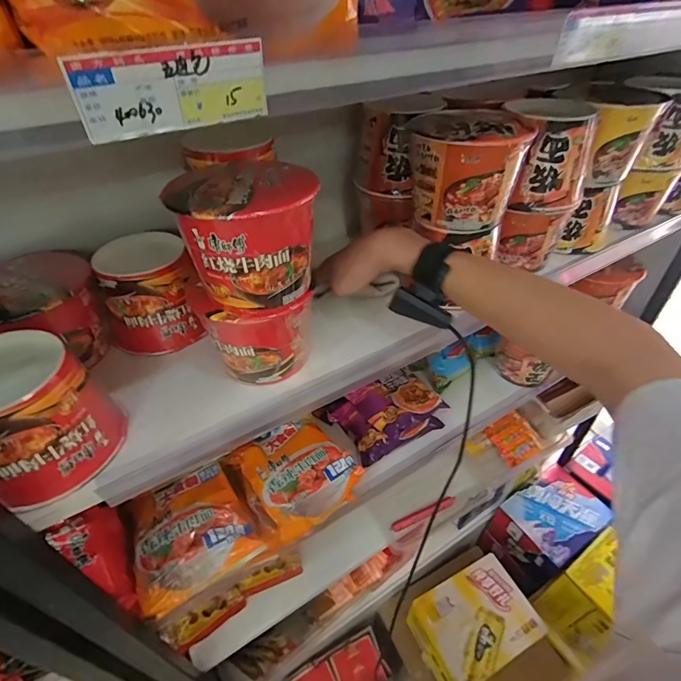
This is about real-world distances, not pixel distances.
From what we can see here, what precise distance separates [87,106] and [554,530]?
1344 mm

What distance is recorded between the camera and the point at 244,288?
0.356 metres

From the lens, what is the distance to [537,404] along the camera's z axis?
1057 mm

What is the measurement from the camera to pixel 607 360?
337 millimetres

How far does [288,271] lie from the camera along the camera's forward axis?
1.175 feet

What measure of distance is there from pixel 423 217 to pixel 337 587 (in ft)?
2.620

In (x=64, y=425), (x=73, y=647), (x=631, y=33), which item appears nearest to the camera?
(x=64, y=425)

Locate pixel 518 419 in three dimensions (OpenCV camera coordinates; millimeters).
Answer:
(482, 214, 1089)

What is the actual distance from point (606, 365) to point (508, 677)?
3.778 feet

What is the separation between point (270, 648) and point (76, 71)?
112.1 cm

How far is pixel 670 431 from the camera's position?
260mm

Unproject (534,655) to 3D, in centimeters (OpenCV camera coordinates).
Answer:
(52.4, 84.9, 108.4)

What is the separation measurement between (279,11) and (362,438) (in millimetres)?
601

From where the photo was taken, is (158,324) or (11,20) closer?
(11,20)

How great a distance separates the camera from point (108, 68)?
0.203 m

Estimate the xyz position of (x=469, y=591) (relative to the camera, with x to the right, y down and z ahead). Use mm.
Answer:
(333, 647, 1035)

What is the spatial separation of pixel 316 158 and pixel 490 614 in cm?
111.5

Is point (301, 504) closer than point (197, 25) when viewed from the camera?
No

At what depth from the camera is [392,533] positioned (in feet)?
2.882

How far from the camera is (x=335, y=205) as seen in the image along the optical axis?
2.244 feet

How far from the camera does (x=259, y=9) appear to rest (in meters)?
0.230

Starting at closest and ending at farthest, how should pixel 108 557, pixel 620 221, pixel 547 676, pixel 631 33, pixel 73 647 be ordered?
pixel 631 33 → pixel 73 647 → pixel 108 557 → pixel 620 221 → pixel 547 676

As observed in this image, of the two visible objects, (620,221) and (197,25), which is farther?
(620,221)
